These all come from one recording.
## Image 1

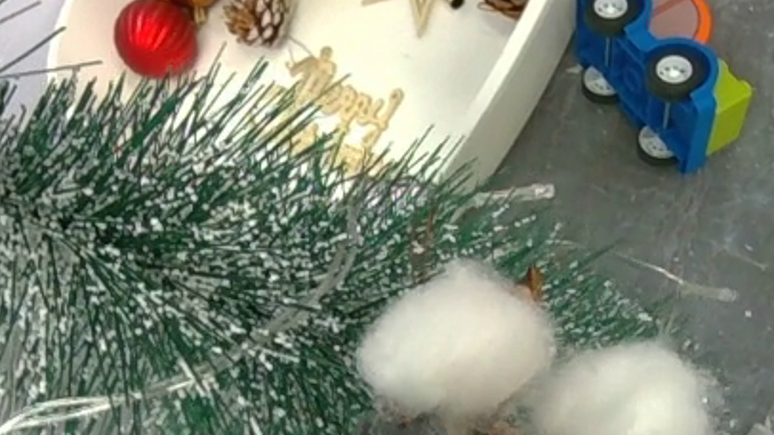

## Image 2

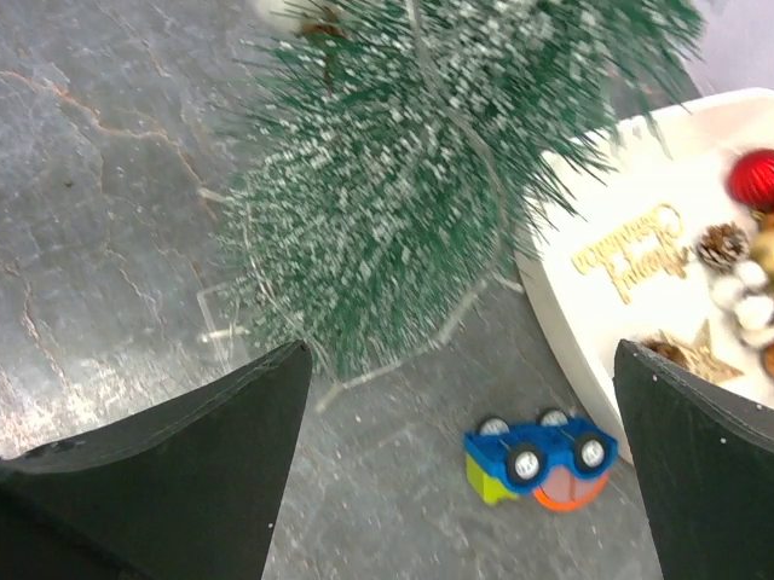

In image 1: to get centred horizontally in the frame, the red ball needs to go right.
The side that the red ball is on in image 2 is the right.
